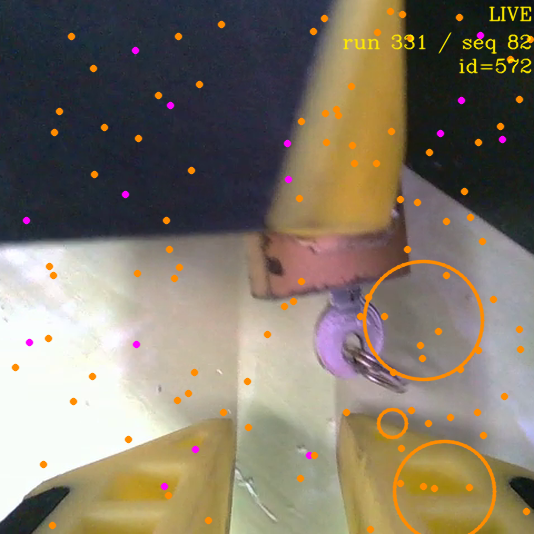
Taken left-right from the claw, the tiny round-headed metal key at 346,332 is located 0.5 inches right.
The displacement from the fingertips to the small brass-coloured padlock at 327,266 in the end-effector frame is 0.2 inches right, 1.7 inches up and 0.2 inches back.
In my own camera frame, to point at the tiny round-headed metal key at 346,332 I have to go up.
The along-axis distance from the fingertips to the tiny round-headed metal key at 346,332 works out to 0.5 inches.
